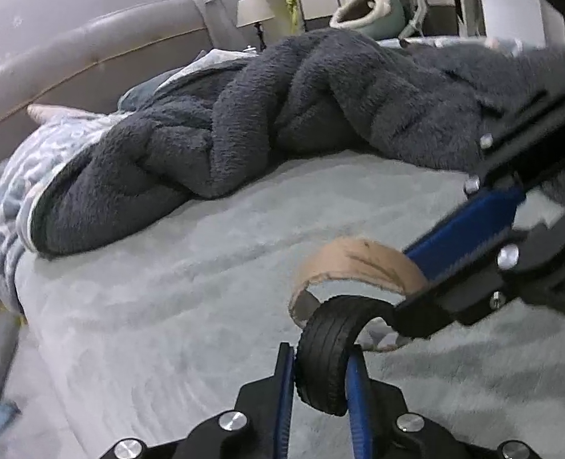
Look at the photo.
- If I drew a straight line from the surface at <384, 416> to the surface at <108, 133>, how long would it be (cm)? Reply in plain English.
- The Euclidean distance from the surface at <384, 416> to the surface at <108, 133> measures 41.9 cm.
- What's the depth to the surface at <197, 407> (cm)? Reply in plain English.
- The camera is separated from the surface at <197, 407> by 18.6 cm.
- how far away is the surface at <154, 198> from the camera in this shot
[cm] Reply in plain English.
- The range from the camera to the surface at <154, 198> is 41.9 cm.
